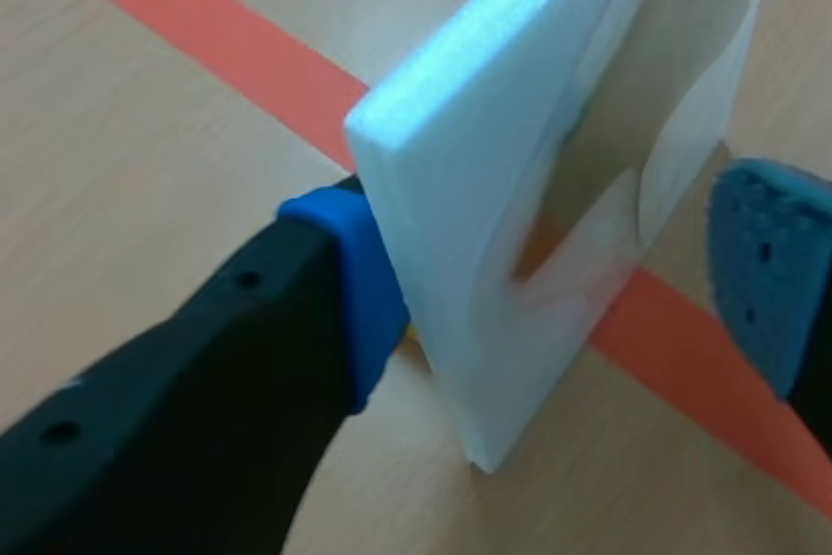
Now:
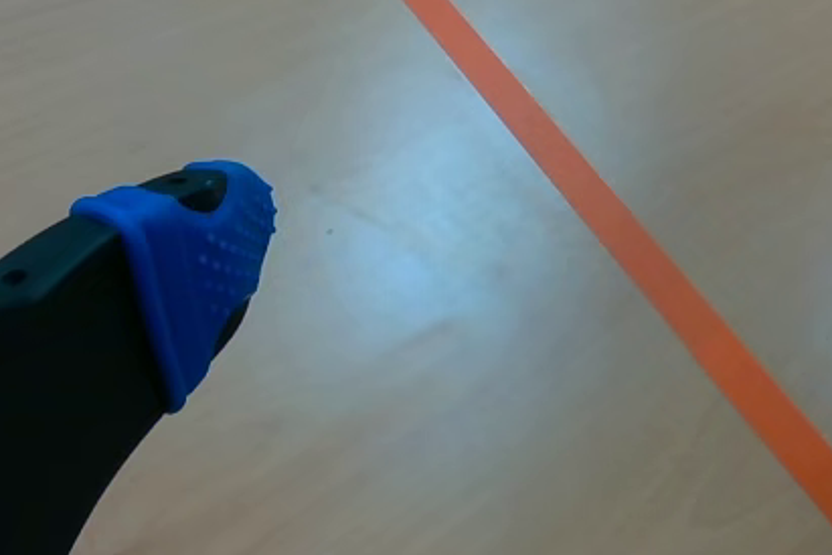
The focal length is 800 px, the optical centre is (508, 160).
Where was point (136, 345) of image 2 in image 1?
on the gripper
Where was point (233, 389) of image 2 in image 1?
out of view
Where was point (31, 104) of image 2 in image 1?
out of view
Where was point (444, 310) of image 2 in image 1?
out of view
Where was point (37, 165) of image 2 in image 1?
out of view
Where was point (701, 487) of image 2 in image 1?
out of view
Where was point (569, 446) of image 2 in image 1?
out of view
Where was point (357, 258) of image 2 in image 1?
out of view
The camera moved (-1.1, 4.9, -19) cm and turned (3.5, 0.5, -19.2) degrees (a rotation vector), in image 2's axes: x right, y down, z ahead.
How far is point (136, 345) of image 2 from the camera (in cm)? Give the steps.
Same point in image 1: it moves with the camera, so can't triangulate
Depth by eye ≈ 8.8 cm
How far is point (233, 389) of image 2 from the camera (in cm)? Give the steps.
Same point in image 1: out of view, so can't triangulate
Depth by eye ≈ 27.5 cm
